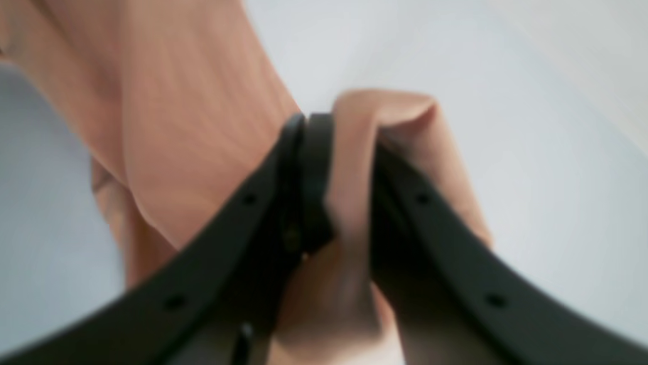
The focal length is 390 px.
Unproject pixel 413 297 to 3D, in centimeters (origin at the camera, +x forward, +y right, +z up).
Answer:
(7.8, 1.8, -2.3)

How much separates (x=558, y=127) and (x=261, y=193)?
47.5 cm

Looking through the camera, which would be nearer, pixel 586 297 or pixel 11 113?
pixel 11 113

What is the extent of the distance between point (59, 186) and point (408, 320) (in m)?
0.290

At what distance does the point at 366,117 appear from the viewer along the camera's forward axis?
9.9cm

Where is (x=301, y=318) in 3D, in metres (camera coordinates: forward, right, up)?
(0.096, -0.005, -0.033)

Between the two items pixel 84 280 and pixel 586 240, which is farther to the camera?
pixel 586 240

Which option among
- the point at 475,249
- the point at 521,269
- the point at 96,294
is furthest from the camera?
the point at 521,269

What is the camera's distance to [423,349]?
0.077 metres

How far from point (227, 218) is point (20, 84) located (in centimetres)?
30.9

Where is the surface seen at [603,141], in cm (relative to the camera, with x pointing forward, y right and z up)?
(47.1, 35.0, 5.1)

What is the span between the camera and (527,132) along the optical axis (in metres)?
0.435

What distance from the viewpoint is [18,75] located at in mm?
295

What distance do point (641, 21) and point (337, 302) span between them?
1.799 feet

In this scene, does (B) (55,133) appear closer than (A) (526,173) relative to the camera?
Yes

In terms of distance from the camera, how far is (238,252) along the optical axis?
2.72 inches

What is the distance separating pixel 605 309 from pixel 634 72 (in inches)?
11.60

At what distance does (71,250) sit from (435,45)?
39.3cm

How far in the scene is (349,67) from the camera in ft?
1.266

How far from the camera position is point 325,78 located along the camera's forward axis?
1.226 ft

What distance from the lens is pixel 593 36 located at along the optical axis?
466mm

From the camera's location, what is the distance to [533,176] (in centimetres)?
42.1

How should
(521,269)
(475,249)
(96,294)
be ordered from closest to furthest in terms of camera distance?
(475,249) < (96,294) < (521,269)
